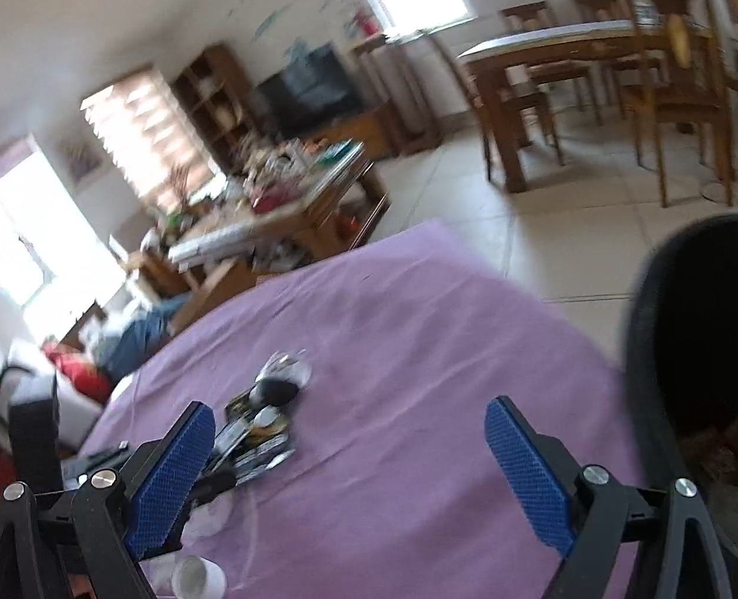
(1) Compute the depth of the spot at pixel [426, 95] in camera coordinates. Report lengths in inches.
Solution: Its depth is about 120.4 inches.
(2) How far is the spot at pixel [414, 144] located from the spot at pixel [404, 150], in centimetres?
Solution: approx 11.4 centimetres
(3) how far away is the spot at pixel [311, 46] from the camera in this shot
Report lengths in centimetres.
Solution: Roughly 307.7 centimetres from the viewpoint.
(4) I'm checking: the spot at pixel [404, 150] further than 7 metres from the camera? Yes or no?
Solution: No
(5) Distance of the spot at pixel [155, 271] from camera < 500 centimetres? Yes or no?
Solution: Yes
